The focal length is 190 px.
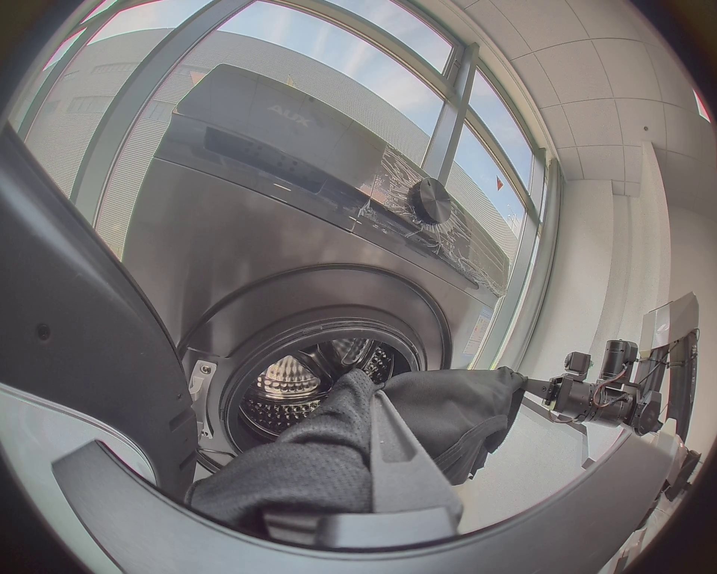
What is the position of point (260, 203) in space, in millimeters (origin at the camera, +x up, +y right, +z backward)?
(74, -86, -153)

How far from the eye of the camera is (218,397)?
17.7 centimetres

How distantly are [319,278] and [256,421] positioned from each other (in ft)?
1.018

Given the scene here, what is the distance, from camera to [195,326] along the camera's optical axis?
0.152 meters

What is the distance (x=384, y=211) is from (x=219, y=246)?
0.165 m

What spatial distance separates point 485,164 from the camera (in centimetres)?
118.0

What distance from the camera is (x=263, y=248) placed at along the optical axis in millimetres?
164

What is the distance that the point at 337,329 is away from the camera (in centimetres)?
21.8

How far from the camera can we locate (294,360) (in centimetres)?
52.0

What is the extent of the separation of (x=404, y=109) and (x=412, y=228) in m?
1.167

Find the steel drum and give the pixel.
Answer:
(287, 389)

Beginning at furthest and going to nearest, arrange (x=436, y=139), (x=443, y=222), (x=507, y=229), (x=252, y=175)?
(x=507, y=229)
(x=436, y=139)
(x=443, y=222)
(x=252, y=175)

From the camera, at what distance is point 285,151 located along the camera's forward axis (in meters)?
0.141

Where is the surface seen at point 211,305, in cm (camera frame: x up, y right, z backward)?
(-1.9, -13.7, -15.5)

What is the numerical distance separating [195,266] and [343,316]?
0.163m

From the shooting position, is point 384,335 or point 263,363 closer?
point 263,363

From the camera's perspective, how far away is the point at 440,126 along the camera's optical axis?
0.917 meters

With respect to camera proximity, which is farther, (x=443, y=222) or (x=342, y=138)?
(x=443, y=222)
